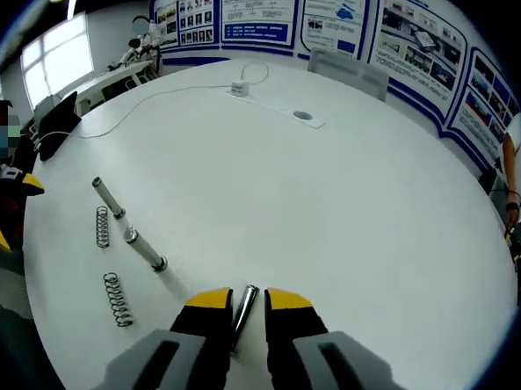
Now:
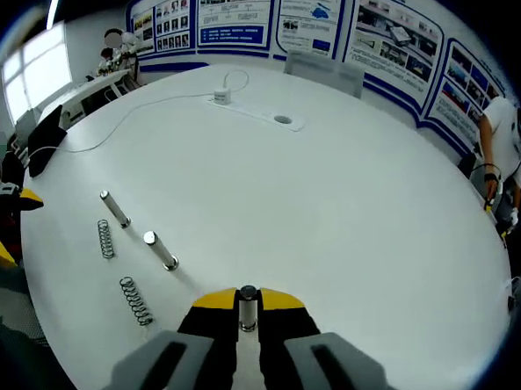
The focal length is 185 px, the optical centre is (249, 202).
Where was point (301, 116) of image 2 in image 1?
[322, 114]
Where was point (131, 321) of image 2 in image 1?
[110, 321]
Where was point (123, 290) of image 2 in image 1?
[106, 286]
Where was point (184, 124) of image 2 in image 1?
[197, 114]
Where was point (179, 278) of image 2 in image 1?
[166, 279]
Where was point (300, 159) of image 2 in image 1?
[318, 158]
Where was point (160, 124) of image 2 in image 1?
[172, 113]
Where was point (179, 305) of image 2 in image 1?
[162, 309]
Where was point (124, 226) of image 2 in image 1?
[117, 216]
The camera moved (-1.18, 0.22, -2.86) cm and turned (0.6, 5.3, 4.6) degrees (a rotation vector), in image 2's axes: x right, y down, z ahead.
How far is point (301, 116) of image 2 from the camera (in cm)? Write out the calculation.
Same point in image 1: (322, 114)
Lens distortion: too large to triangulate
Depth ~ 41.1 cm
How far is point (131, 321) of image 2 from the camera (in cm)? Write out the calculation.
Same point in image 1: (110, 321)
Lens distortion: too large to triangulate
Depth ~ 12.7 cm
